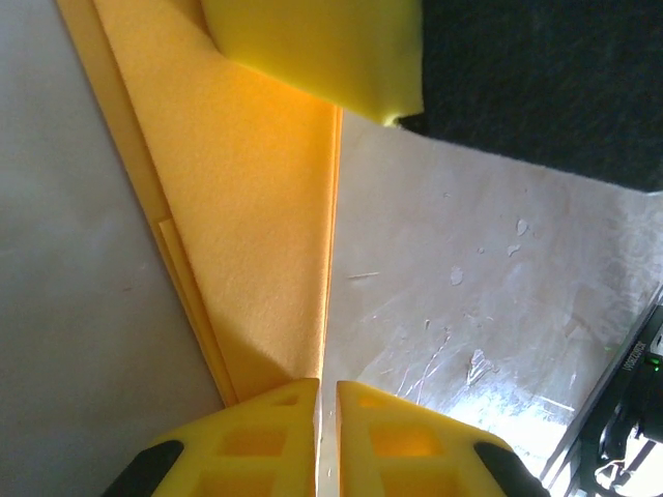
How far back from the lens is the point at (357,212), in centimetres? 9.9 cm
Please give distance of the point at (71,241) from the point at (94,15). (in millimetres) 33 mm
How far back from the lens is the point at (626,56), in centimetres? 4.2 cm
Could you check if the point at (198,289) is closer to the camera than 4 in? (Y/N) Y
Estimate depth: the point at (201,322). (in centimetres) 7.6 cm
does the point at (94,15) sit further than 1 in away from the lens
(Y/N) Y
